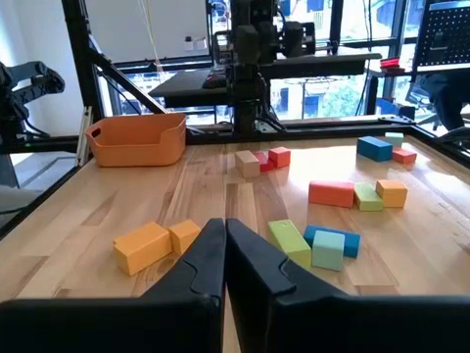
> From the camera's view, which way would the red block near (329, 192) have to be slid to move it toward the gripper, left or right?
left
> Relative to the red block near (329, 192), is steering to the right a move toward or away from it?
toward
